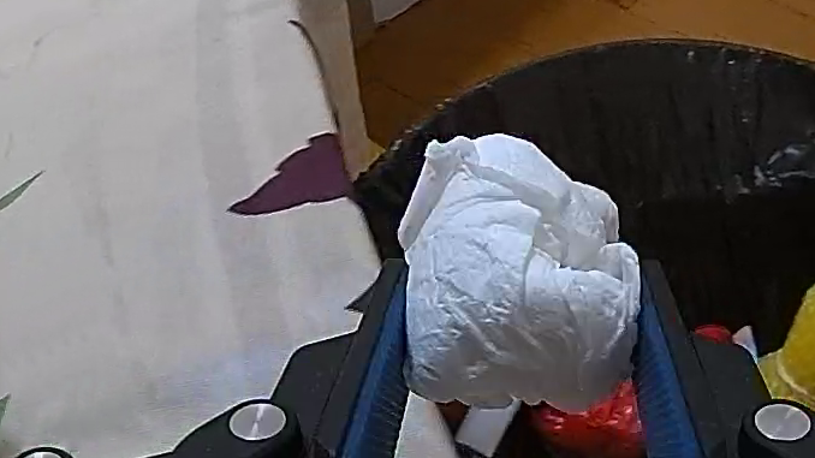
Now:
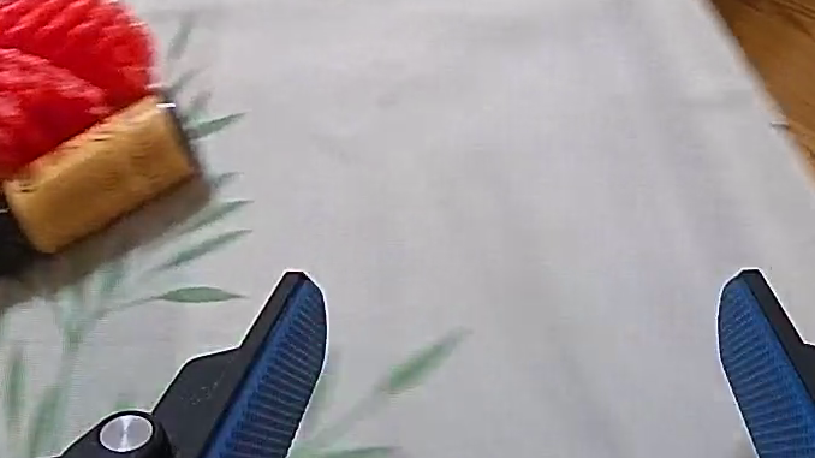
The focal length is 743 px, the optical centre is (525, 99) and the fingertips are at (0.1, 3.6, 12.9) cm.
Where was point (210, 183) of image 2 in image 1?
out of view
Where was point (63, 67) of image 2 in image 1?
out of view
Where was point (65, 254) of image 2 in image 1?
out of view
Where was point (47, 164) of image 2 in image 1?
out of view
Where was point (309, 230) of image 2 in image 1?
out of view
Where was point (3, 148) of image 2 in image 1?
out of view
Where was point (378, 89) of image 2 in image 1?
[39, 35]
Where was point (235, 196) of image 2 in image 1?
out of view
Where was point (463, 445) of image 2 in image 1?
[24, 240]
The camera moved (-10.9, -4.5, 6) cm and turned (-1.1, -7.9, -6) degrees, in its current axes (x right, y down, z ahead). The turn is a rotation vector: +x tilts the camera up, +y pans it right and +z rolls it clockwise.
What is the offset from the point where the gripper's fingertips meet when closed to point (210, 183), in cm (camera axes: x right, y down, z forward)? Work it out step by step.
Same point in image 1: out of view, so can't triangulate
Estimated depth ≈ 18.3 cm
Right of the camera ≈ -8.3 cm
Down from the camera ≈ 2.2 cm
From the fingertips = (right, down, depth) - fingertips = (-8.3, 2.2, 18.3) - (0.1, 3.6, 12.9) = (-8.4, -1.4, 5.4) cm
Between the fingers? no
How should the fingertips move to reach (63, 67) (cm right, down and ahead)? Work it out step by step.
Same point in image 1: out of view, so can't triangulate
Estimated depth ≈ 17.1 cm
Right of the camera ≈ -12.4 cm
Down from the camera ≈ -0.9 cm
From the fingertips = (right, down, depth) - fingertips = (-12.4, -0.9, 17.1) - (0.1, 3.6, 12.9) = (-12.5, -4.5, 4.2) cm
Between the fingers? no
